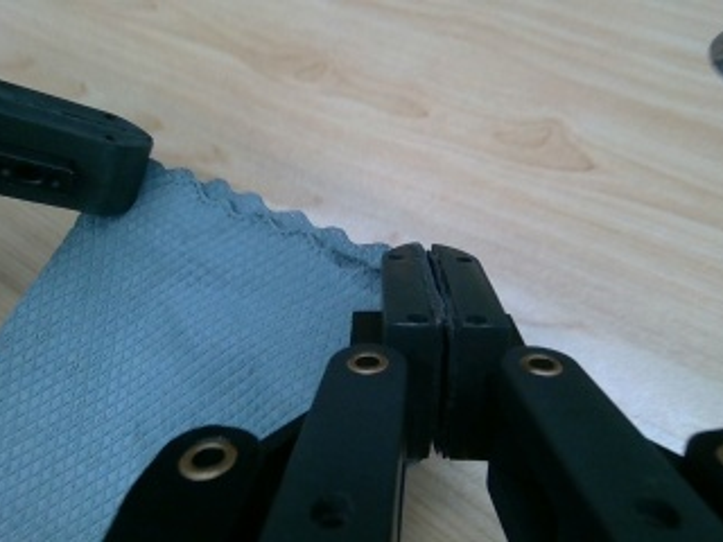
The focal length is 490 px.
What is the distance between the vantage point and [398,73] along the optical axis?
21.3 centimetres

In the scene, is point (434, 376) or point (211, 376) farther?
point (211, 376)

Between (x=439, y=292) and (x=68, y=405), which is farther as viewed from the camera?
(x=68, y=405)

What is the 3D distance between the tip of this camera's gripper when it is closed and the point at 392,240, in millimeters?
60

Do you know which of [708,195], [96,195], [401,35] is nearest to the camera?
[96,195]

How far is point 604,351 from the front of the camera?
14.1 centimetres

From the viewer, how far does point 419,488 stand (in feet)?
0.42

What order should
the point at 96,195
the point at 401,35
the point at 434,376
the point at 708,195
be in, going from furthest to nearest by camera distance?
the point at 401,35
the point at 708,195
the point at 96,195
the point at 434,376

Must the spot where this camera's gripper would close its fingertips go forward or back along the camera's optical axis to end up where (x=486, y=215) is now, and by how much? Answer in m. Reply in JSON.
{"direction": "forward", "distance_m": 0.058}

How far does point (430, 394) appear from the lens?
0.08m

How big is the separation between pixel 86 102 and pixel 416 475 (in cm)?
21.3

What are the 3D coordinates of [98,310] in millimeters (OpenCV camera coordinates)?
(-65, 10, 125)

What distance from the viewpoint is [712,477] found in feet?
0.17

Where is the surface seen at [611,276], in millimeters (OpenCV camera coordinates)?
(80, 2, 153)

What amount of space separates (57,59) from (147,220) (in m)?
0.17

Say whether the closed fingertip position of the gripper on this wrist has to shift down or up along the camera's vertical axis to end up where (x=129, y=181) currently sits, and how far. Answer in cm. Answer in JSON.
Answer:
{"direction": "up", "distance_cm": 2.9}

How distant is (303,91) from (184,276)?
0.12 m

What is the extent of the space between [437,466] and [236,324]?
0.214 ft

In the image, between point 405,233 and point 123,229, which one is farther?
point 405,233

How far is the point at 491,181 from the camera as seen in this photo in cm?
17.7

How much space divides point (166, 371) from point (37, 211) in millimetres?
120

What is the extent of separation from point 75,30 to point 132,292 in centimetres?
20.2

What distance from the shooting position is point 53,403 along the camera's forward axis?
11.2cm

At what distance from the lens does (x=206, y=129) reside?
20.8 centimetres

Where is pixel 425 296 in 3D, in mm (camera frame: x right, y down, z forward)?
(11, 5, 86)

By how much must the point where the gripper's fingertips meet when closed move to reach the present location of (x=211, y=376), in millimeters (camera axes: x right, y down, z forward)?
(-50, 18, 7)

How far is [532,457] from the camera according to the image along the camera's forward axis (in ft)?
0.20
